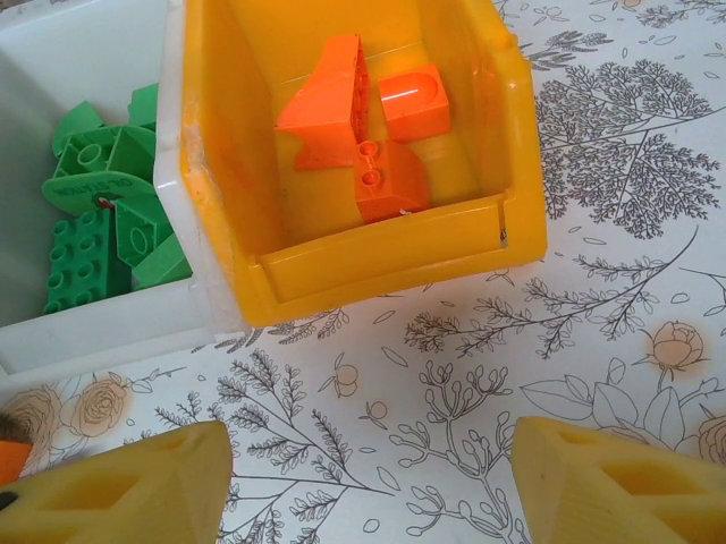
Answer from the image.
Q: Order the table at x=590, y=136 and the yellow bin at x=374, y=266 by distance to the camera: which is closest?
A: The yellow bin.
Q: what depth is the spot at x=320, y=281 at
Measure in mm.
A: 168 millimetres.
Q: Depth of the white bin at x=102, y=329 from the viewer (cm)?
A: 18 centimetres.
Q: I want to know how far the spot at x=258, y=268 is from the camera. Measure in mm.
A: 164 millimetres.
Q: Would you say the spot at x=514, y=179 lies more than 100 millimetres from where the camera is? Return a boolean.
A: True
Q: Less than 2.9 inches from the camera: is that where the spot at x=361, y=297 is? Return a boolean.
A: False
